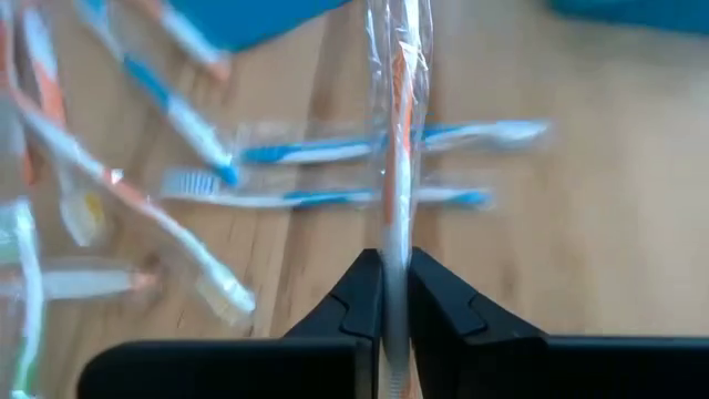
<question>How far into the scene is the spot at 372,175, counting from the camera in cm? No need to be exact.</question>
<answer>about 22 cm</answer>
<question>Estimate depth: the spot at 583,98. I need it in cm. No need to be exact.</question>
<answer>about 26 cm</answer>
<question>Taking depth into account, what's the distance between the spot at 372,175 and the spot at 98,55 in cm? No need to be exact.</question>
<answer>about 20 cm</answer>
<question>From where the camera stands, is the spot at 444,22 or the spot at 98,55 closer?</question>
<answer>the spot at 98,55</answer>
